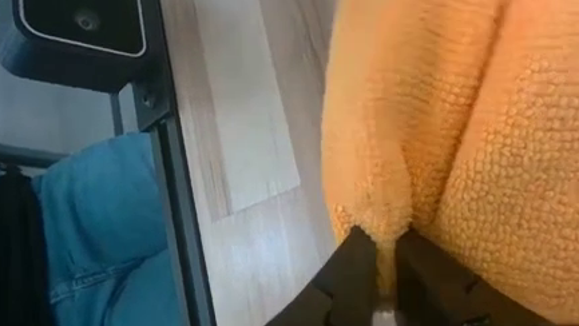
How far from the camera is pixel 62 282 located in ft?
2.078

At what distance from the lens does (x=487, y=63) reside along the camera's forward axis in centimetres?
9.1

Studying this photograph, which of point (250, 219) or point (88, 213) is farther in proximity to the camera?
point (88, 213)

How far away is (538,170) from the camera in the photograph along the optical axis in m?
0.085

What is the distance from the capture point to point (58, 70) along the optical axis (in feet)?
0.560

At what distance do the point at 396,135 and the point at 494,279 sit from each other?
0.038 metres

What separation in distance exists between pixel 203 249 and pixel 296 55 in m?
0.080

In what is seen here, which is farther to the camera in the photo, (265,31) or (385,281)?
(265,31)

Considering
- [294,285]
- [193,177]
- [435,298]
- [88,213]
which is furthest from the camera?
[88,213]

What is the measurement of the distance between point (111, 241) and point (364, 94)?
0.578 m

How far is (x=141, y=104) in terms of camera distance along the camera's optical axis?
199 millimetres

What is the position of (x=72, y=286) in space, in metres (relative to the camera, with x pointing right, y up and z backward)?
(-0.298, -0.172, -0.633)

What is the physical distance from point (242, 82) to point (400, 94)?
0.252ft

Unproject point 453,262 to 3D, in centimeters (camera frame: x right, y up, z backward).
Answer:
(3.1, -1.9, -8.0)

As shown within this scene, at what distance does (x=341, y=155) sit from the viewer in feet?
0.338

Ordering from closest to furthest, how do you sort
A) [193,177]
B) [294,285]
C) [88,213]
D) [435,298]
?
1. [435,298]
2. [294,285]
3. [193,177]
4. [88,213]

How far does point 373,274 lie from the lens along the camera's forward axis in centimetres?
7.9

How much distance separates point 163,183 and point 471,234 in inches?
5.29

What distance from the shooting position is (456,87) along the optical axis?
94 mm

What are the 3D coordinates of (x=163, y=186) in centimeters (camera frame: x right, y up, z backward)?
(-5.2, -1.0, -18.9)

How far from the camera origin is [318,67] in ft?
0.451

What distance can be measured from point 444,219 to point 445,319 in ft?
0.122

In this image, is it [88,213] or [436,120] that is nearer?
[436,120]
